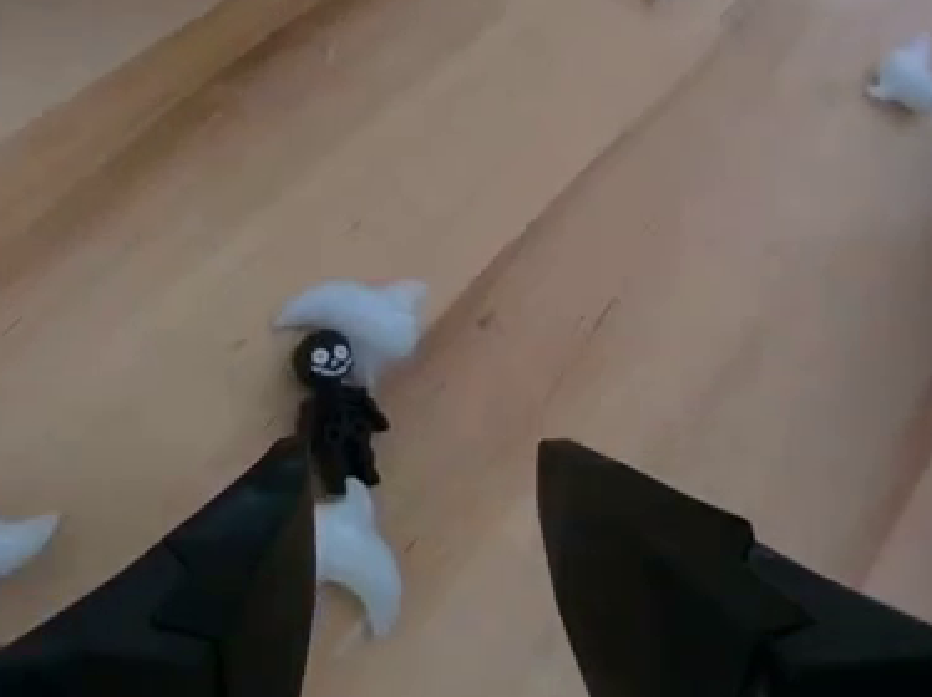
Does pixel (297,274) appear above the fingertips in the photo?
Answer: Yes
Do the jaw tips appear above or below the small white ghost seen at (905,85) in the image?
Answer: Below
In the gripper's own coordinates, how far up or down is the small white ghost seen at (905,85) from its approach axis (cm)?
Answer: Up: 4.1 centimetres
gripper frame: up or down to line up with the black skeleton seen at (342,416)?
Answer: Down
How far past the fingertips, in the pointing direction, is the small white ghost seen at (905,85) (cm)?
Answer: 19.3 centimetres
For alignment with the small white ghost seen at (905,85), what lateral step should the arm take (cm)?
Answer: Right: 17.5 centimetres
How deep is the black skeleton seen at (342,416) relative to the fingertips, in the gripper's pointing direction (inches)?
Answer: 2.4 inches
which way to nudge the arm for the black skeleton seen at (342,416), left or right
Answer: Left
